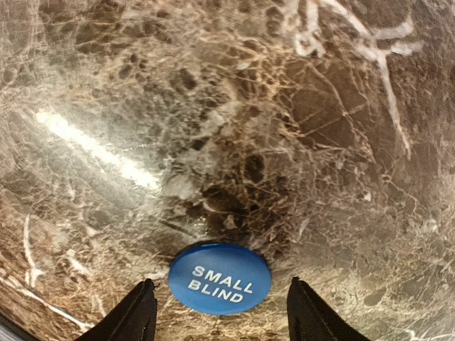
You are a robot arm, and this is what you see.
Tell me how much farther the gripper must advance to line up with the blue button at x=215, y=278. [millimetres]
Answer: 11 mm
